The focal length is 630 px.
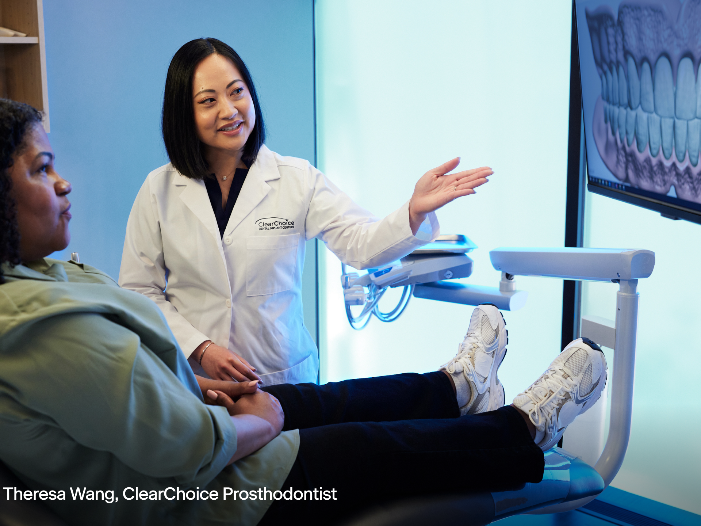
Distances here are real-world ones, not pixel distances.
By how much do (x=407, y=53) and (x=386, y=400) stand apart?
165 cm

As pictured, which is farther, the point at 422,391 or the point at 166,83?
the point at 166,83

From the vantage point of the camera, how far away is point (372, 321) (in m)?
2.85

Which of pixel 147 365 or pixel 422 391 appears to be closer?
pixel 147 365

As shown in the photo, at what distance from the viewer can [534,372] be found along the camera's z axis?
2.30 m

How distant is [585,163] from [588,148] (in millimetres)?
388

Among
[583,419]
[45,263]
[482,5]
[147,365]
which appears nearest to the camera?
[147,365]

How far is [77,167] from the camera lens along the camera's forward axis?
234cm

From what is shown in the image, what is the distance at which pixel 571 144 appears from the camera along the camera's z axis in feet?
6.88

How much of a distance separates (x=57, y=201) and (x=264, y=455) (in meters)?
0.54

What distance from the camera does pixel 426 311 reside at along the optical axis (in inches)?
105

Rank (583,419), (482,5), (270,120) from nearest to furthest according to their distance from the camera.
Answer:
(583,419) < (482,5) < (270,120)

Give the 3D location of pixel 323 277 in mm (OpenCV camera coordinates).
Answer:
(-132, 70, 3053)

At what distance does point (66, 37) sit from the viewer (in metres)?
2.26

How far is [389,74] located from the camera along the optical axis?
2.64 meters

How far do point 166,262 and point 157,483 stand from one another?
2.94ft

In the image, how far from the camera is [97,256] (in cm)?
244

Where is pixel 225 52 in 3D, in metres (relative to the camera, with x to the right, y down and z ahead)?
(-0.34, -0.57, 1.72)

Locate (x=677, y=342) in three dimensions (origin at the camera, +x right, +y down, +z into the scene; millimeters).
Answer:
(1003, 245, 1935)

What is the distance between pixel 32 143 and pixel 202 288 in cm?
85

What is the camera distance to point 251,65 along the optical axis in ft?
8.95

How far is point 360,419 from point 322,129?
1.90 m

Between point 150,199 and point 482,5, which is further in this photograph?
point 482,5
